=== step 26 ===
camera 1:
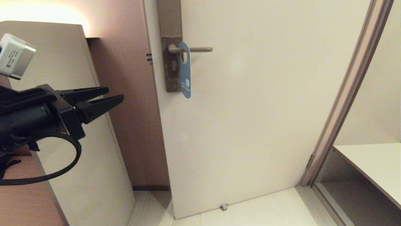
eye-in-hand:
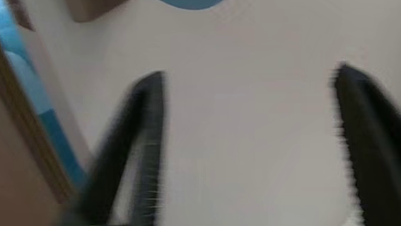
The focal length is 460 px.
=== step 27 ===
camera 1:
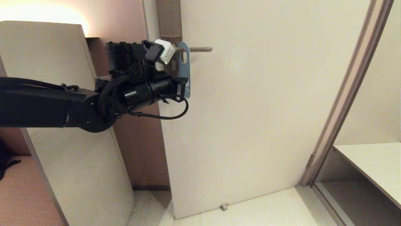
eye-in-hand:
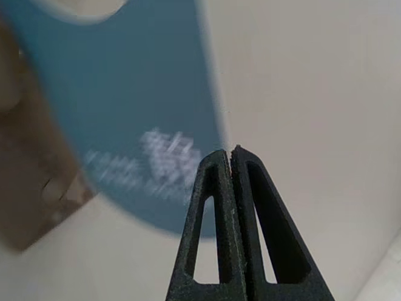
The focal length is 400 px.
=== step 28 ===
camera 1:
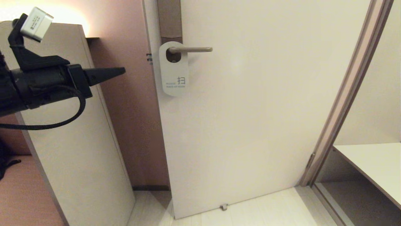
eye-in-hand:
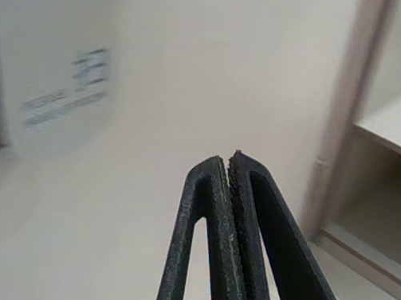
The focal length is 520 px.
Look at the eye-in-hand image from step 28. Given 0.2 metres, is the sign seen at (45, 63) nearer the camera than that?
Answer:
No.
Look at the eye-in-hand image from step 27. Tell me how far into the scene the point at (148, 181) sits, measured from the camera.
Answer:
Roughly 0.190 metres.
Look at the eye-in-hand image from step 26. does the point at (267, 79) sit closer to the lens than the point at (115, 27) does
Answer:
No.
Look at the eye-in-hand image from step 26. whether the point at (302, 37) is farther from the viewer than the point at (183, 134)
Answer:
Yes.
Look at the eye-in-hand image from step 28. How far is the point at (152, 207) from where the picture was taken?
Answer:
Roughly 0.576 metres.
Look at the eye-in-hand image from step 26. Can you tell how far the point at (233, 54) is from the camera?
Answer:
Roughly 0.540 metres.
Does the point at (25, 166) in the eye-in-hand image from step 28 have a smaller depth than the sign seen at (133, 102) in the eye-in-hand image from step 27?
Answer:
No.
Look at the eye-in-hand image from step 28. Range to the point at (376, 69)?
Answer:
Roughly 1.130 metres.
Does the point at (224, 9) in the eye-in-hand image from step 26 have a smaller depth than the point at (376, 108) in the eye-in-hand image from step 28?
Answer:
Yes.
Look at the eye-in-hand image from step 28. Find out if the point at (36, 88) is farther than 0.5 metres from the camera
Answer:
No.
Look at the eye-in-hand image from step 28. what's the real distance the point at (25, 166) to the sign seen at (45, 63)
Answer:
Roughly 0.101 metres.
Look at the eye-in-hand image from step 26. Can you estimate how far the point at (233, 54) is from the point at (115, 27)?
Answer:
Roughly 0.178 metres.
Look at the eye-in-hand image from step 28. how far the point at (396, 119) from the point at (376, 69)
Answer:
Roughly 0.166 metres.
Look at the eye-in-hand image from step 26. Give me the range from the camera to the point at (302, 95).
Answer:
Roughly 0.714 metres.
